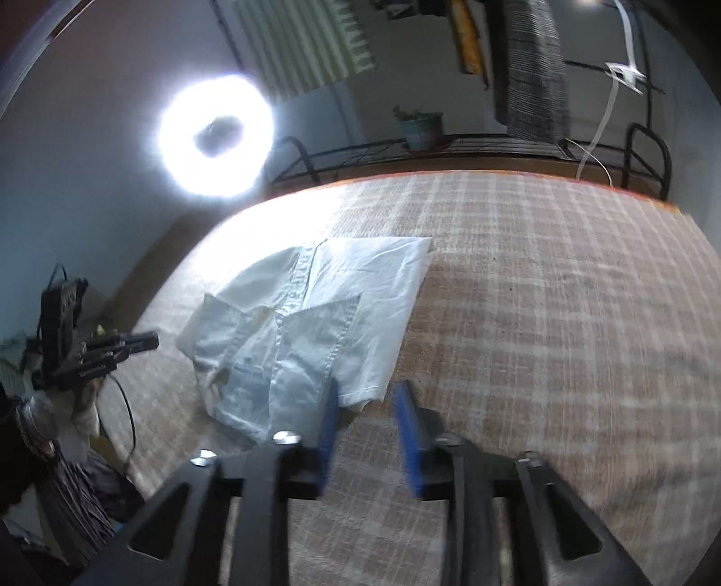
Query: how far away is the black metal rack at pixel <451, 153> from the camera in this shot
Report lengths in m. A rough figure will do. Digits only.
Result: 0.65
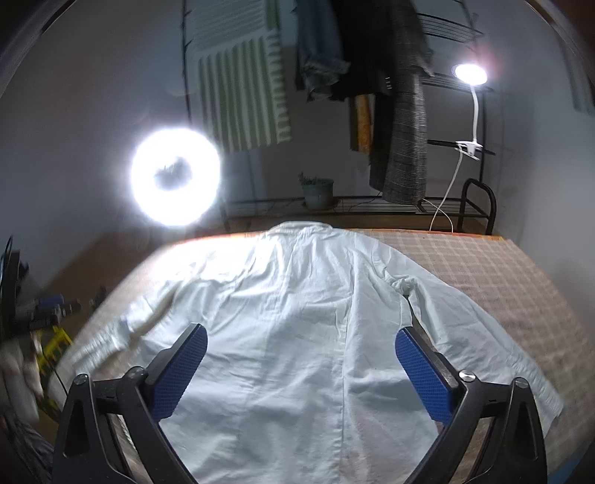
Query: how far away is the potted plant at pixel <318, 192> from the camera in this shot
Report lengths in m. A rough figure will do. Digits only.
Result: 0.84
